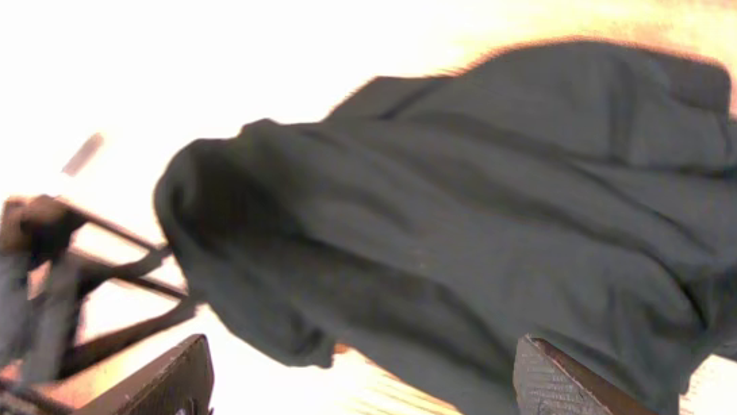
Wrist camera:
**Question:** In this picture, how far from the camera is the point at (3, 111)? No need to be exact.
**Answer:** That's 43 cm.

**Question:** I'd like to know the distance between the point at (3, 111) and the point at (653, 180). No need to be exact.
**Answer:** 56 cm

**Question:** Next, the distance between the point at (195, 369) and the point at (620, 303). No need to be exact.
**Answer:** Close to 28 cm.

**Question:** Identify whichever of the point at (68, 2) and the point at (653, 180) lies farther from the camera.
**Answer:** The point at (68, 2) is further away.

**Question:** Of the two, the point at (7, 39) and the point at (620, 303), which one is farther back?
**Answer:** Farther: the point at (7, 39)

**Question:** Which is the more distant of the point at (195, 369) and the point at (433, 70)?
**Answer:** I think the point at (433, 70).

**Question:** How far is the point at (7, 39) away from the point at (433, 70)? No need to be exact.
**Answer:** My estimate is 41 cm.

